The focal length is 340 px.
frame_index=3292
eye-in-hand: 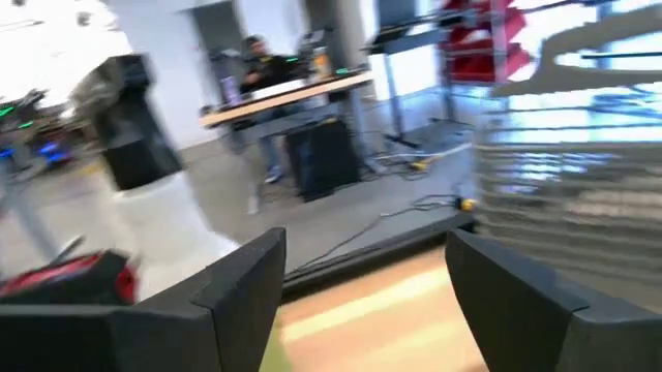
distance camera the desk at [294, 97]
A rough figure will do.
Approximately 2.1 meters
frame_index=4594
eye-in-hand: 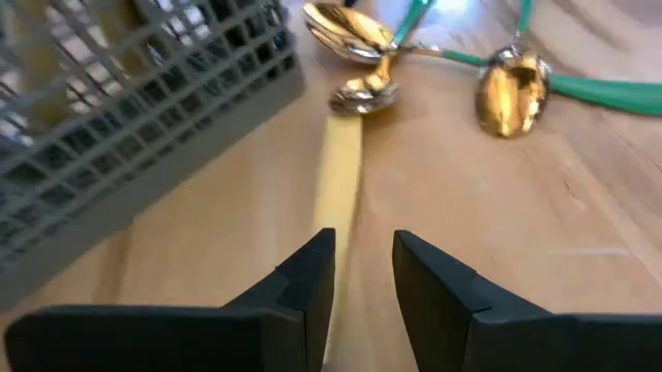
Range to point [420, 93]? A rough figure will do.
Approximately 0.2 meters
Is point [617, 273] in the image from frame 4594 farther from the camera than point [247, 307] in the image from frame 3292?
Yes
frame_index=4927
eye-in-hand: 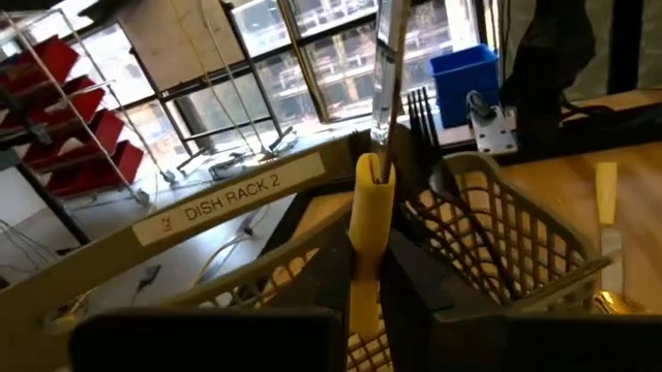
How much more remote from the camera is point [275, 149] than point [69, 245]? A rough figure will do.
Approximately 0.8 meters
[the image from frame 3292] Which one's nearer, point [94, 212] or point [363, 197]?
Point [363, 197]
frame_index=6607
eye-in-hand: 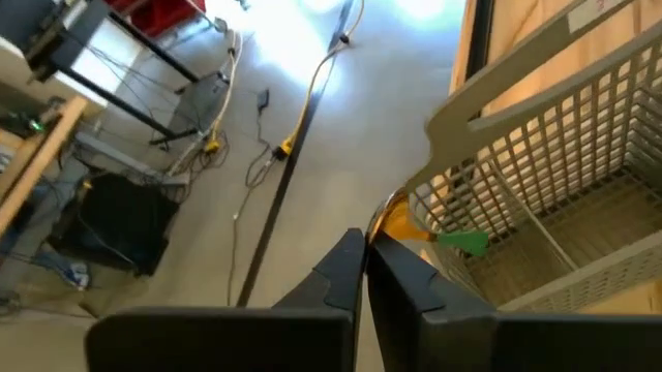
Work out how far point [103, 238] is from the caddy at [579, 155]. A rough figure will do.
Approximately 2.1 meters
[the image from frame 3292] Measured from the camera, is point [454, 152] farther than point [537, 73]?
Yes
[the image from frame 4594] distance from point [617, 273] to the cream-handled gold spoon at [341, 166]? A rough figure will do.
Approximately 0.1 meters
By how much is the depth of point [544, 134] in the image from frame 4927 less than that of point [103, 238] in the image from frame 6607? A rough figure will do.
1.4 meters
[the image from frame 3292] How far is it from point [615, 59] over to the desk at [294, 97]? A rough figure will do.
Approximately 2.0 meters
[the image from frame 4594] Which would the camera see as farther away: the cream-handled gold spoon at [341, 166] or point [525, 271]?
The cream-handled gold spoon at [341, 166]
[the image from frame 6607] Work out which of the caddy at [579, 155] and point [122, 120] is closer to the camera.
The caddy at [579, 155]
